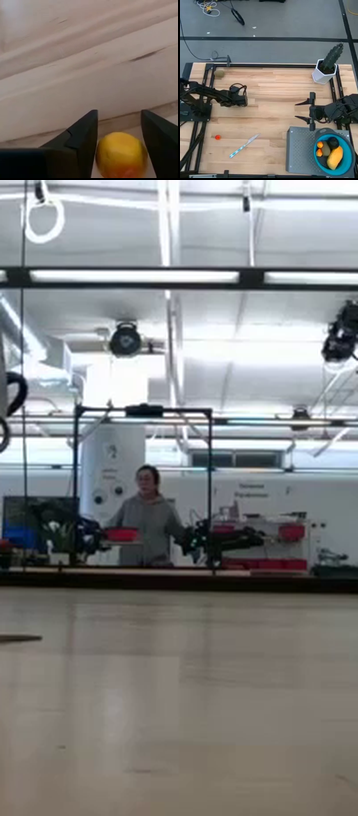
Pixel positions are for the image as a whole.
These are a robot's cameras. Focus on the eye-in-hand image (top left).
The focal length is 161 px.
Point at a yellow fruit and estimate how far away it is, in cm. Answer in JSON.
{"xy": [121, 154], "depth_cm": 8.6}
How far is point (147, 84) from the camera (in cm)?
11.3
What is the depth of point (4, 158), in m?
0.034
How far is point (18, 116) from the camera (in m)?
0.126
